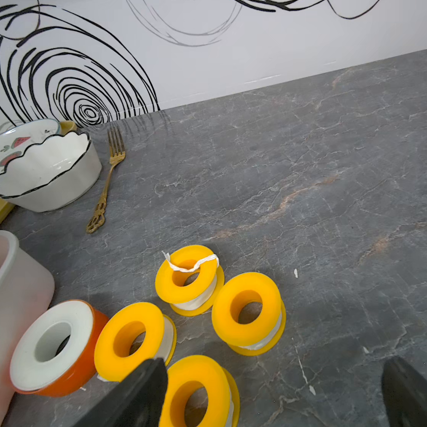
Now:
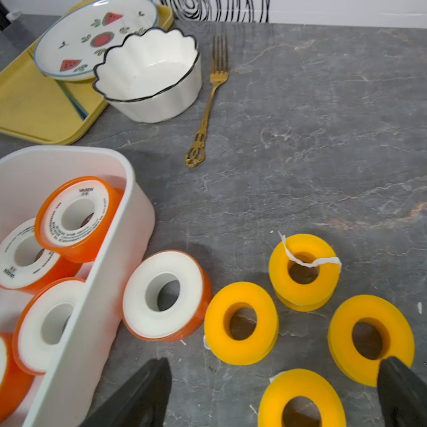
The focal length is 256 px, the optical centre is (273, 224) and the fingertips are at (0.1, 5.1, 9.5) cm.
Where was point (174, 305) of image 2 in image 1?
[63, 349]
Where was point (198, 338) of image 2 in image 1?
[97, 377]
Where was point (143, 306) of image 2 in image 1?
[31, 361]
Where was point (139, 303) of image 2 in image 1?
[27, 361]
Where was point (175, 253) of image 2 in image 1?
[67, 303]
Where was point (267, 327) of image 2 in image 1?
[155, 333]
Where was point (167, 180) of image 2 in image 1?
[70, 250]
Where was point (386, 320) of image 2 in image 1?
[257, 287]
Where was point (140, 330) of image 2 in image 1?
[26, 385]
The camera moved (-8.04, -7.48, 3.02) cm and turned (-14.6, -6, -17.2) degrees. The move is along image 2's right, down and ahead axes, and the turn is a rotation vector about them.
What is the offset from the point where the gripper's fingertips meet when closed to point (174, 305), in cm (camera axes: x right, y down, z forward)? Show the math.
Match in image 1: (63, 349)
Lens distortion: small
Corrected for the turn = (63, 349) rotated by (14.6, 6, 17.2) degrees = (99, 217)
Shift in y = 217 − 305 = -88 px
Pixels from centre = 217 − 224 = -7 px
Depth = (focal length × move down − pixels from centre × move ahead) / shift = (256 × (-7.48) − (-7) × 3.02) / (-88) = (-1914.88 − (-21.14)) / (-88) = -1893.74 / (-88) = 21.5 cm
Right of the camera ≈ -8.3 cm
Down from the camera ≈ 6.3 cm
Offset = (right, down, depth) − fingertips = (-8.3, 6.3, 21.5) − (0.1, 5.1, 9.5) = (-8.4, 1.2, 12.0) cm
Between the fingers? no
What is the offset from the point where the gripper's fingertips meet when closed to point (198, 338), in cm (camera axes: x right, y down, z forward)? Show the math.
Match in image 1: (97, 377)
Lens distortion: small
Corrected for the turn = (97, 377) rotated by (14.6, 6, 17.2) degrees = (123, 248)
Shift in y = 248 − 338 = -90 px
Pixels from centre = 248 − 224 = 24 px
Depth = (focal length × move down − pixels from centre × move ahead) / shift = (256 × (-7.48) − 24 × 3.02) / (-90) = (-1914.88 − 72.48) / (-90) = -1987.36 / (-90) = 22.1 cm
Right of the camera ≈ -6.4 cm
Down from the camera ≈ 9.1 cm
Offset = (right, down, depth) − fingertips = (-6.4, 9.1, 22.1) − (0.1, 5.1, 9.5) = (-6.5, 4.0, 12.6) cm
Between the fingers? no
